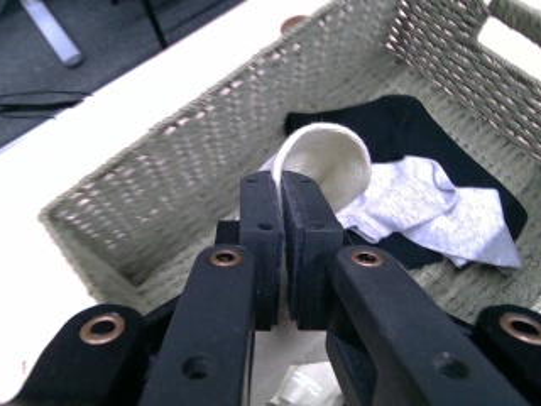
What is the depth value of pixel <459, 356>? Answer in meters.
0.053
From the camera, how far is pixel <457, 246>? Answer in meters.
0.316
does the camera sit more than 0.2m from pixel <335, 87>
Yes
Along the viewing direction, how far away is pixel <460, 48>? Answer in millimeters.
359
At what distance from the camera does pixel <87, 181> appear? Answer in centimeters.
24.4
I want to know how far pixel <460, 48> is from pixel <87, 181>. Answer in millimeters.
353
